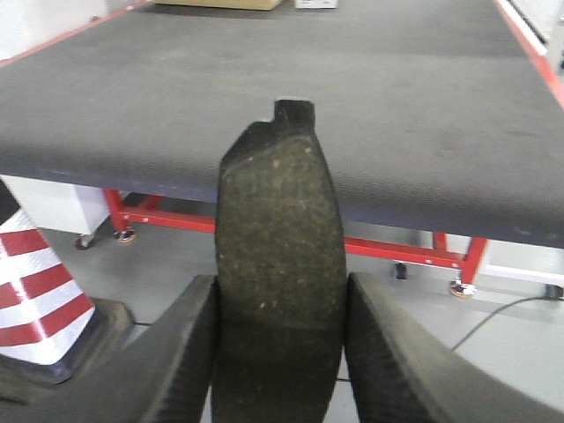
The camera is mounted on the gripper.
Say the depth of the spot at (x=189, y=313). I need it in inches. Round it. 4 in.
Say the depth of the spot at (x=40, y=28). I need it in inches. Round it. 47 in.
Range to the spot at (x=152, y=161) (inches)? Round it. 27 in.
